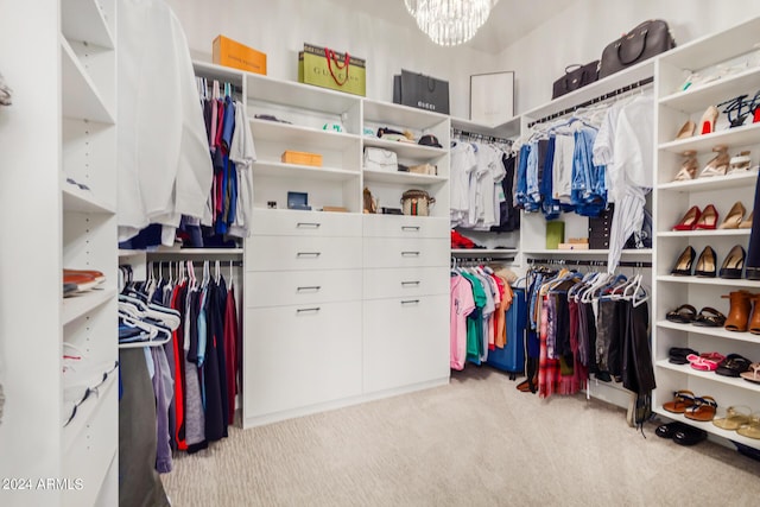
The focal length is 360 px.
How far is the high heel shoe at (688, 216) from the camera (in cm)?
212.9
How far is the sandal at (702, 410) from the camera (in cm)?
198.6
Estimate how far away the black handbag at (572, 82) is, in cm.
267.4
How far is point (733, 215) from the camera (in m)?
1.93
